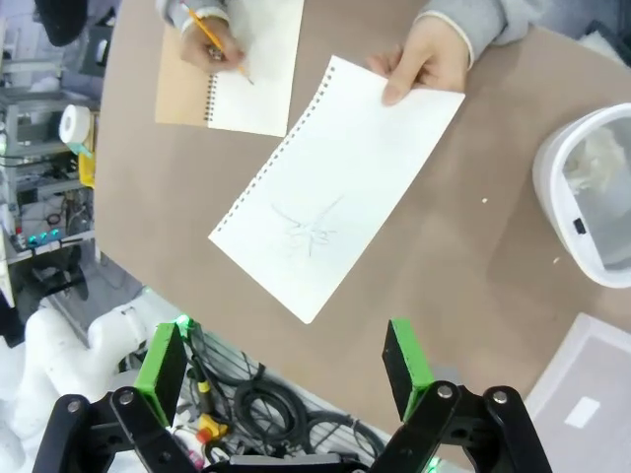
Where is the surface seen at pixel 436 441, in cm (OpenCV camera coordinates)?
(2.9, 4.8, 7.5)

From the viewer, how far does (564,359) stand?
0.31 metres

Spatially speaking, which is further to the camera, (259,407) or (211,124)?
(259,407)

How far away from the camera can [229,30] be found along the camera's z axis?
16.70 inches

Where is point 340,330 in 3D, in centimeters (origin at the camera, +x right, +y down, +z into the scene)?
(3.5, 12.3, 50.2)

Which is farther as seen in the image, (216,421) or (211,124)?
(216,421)

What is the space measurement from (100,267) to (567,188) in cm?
321.8

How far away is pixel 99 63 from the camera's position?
159.8cm

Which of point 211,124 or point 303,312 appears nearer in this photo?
point 303,312

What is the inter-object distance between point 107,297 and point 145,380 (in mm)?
3227

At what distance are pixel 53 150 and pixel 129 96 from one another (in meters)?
1.79

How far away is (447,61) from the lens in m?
0.26

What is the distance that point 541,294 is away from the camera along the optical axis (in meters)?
0.36

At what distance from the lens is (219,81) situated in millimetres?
488

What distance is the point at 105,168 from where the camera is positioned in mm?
684

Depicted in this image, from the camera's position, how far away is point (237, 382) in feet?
2.81

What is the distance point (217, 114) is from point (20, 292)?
2826mm
